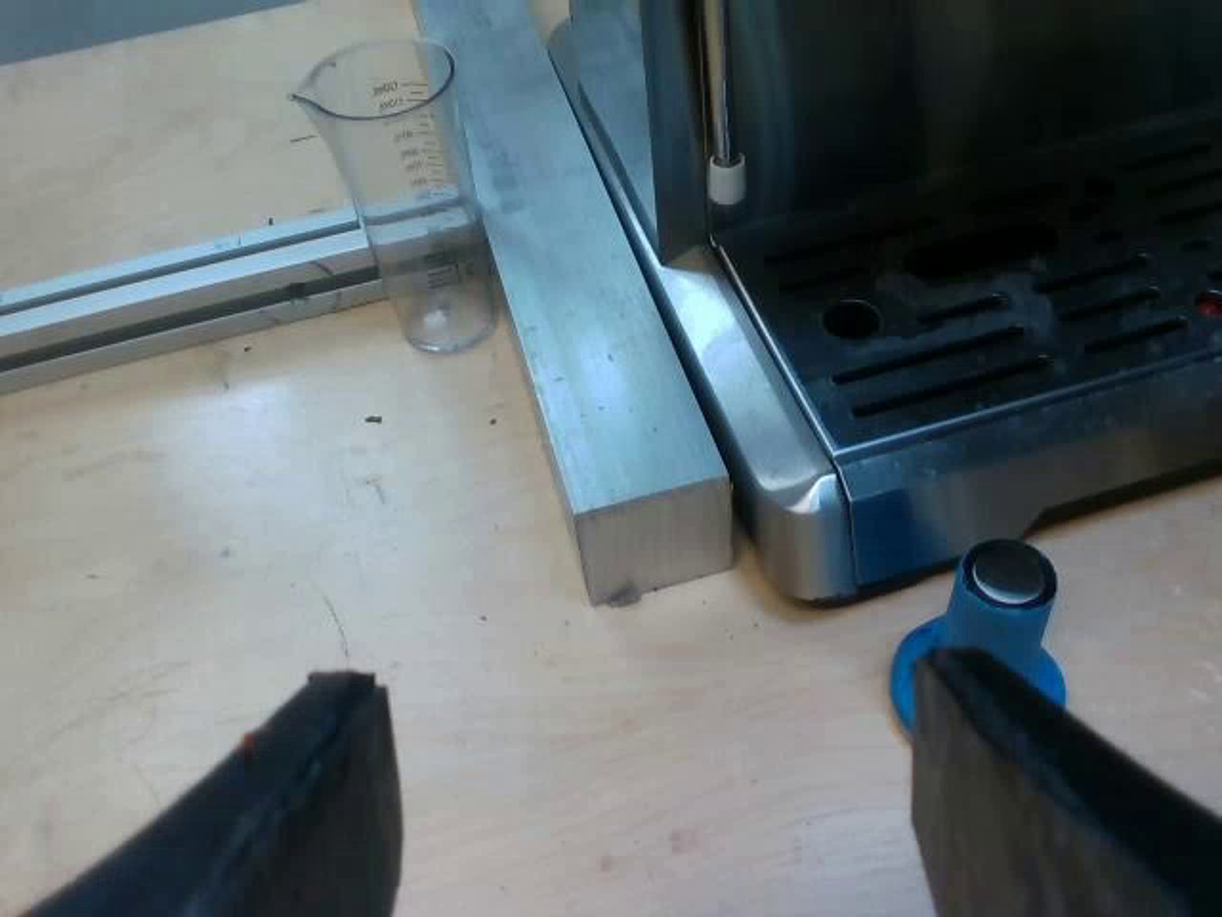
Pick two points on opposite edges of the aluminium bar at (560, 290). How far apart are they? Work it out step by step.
Actual size ~ 5.0 cm
Edges: (509, 305), (639, 267)
Apparent size = sqrt((639 - 509)**2 + (305 - 267)**2) = 135 px
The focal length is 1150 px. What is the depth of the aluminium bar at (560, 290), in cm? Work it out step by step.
Distance = focal length * actual size / apparent size = 1150 * 5.0 / 135 = 42.6 cm
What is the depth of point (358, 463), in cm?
44.8
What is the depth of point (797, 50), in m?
0.377
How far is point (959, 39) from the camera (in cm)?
39.2
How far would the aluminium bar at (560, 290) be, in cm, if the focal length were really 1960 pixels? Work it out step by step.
Distance = focal length * actual size / apparent size = 1960 * 5.0 / 135 = 72.6 cm
